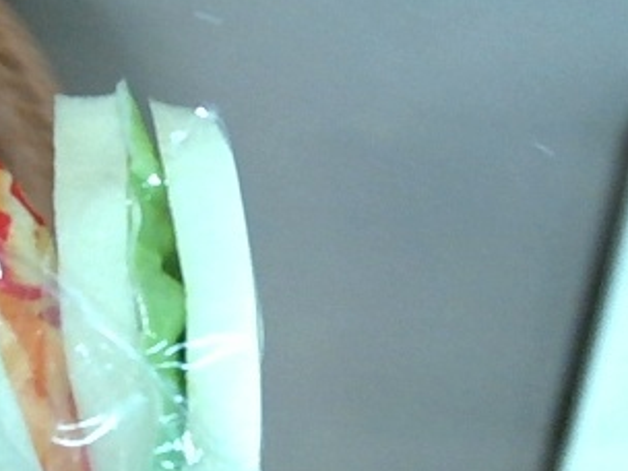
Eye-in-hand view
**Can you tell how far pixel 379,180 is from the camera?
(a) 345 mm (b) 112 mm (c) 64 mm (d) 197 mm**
a

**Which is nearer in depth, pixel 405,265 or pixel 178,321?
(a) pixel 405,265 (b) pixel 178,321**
b

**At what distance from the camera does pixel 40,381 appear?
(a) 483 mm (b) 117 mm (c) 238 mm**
b

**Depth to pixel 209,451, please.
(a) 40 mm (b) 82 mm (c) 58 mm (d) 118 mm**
d

